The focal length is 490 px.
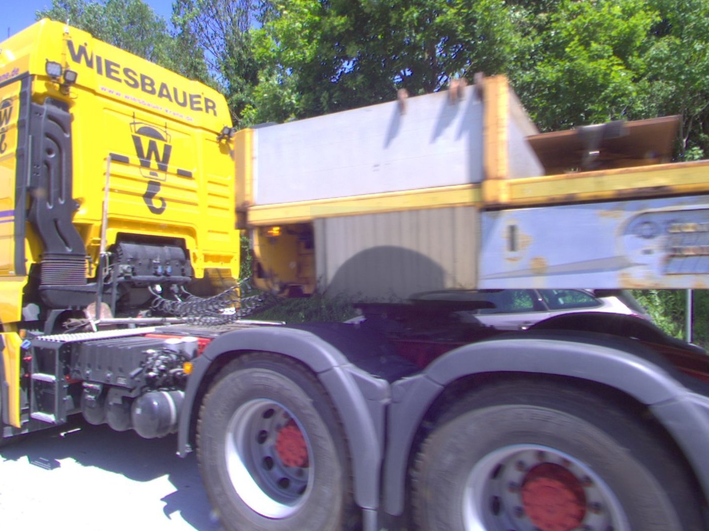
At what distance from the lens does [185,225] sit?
17.2 feet

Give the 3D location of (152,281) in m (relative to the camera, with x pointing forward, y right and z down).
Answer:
(4.77, -1.97, 0.15)

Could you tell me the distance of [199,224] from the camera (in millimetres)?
5382

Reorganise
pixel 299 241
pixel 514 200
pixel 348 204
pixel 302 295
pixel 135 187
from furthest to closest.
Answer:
pixel 135 187
pixel 302 295
pixel 299 241
pixel 348 204
pixel 514 200

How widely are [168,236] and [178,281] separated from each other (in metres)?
0.46

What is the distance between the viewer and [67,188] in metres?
4.14

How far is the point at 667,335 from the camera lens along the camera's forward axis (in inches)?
141

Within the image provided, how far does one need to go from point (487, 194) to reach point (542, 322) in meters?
1.91

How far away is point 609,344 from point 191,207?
416 cm

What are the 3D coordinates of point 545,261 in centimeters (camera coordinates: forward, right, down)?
(207, 80, -2)

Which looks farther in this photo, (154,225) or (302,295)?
(154,225)

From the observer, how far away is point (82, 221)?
427 cm

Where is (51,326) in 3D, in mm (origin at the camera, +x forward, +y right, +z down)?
(4068, -2538, 495)

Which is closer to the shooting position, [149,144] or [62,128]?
[62,128]

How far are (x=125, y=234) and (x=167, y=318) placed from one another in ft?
4.17

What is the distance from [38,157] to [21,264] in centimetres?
84

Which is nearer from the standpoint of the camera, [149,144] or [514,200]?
[514,200]

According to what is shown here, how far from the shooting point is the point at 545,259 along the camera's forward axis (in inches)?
81.1

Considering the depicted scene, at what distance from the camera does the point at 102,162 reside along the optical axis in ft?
14.5

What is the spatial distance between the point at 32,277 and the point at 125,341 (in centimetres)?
117

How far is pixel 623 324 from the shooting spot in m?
3.28

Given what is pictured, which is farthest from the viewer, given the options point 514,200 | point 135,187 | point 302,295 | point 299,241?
point 135,187

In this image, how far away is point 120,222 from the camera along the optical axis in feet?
15.3
